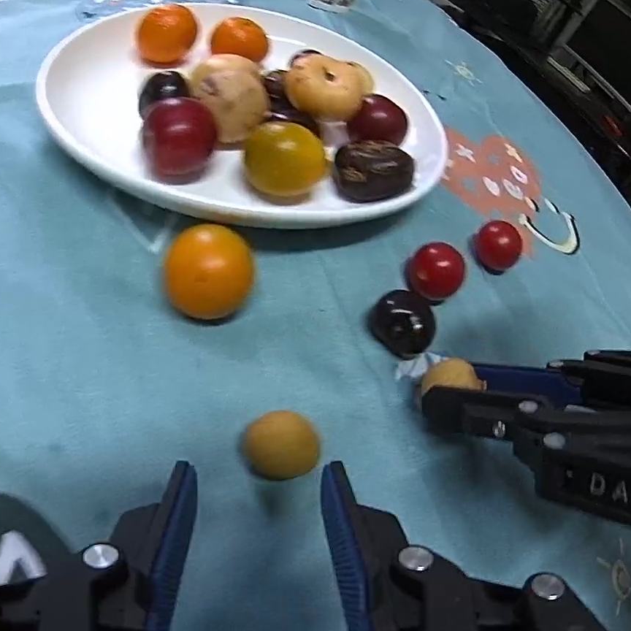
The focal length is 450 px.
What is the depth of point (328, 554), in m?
0.156
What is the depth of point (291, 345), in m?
0.193
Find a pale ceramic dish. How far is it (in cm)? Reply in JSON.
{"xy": [90, 81], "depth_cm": 23.1}
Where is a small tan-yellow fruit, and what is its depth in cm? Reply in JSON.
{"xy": [280, 443], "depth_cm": 15.5}
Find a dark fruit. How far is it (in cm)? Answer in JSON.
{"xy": [402, 321], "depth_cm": 19.3}
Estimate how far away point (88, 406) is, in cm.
16.0
